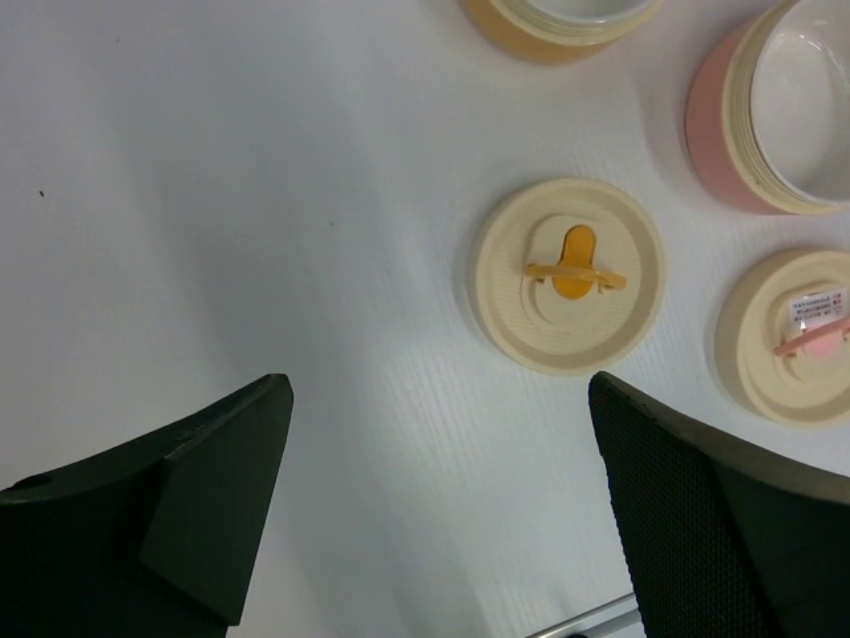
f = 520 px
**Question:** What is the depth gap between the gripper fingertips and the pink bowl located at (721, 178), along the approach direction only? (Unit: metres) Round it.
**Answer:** Around 0.17 metres.

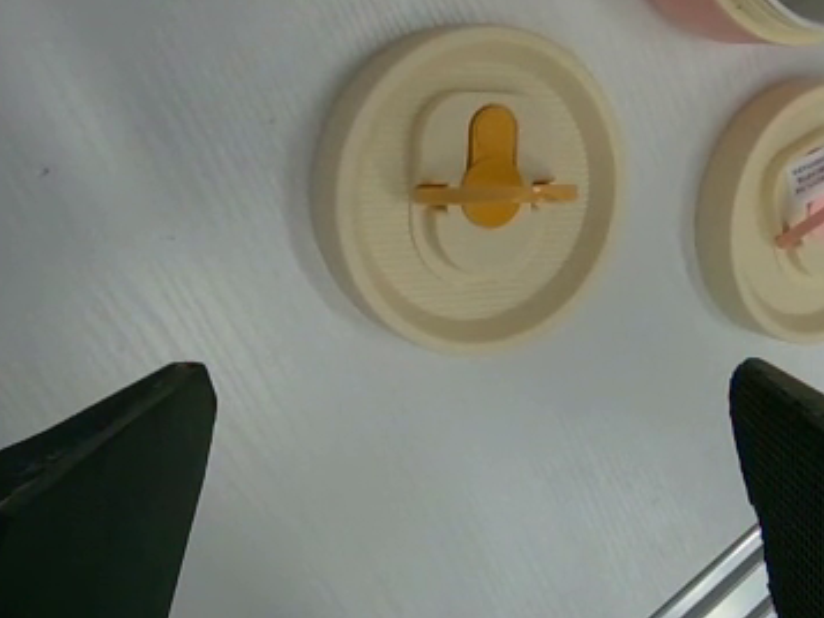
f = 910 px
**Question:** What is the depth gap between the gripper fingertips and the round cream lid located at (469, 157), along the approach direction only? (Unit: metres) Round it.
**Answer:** Around 0.14 metres.

